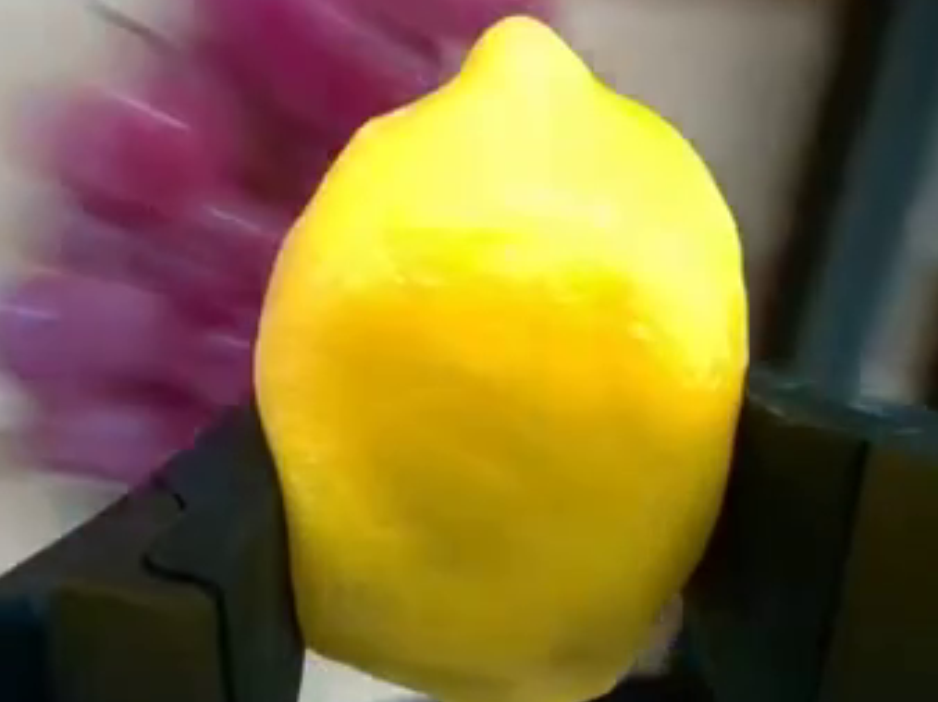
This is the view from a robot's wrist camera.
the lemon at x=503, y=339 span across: 4 cm
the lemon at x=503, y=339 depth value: 7 cm
